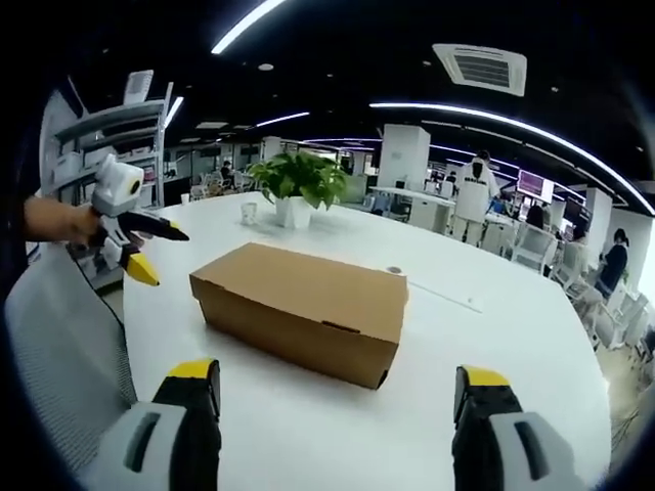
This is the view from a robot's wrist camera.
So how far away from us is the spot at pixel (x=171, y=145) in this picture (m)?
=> 4.507
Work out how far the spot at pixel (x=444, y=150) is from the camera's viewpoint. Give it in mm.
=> 5312
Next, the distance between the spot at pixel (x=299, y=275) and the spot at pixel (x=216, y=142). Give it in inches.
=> 297.2
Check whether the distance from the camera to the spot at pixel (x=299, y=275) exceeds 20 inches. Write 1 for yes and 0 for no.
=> 0
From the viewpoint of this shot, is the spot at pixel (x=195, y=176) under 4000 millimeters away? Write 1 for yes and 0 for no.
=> 0
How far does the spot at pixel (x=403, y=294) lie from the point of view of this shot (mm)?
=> 279
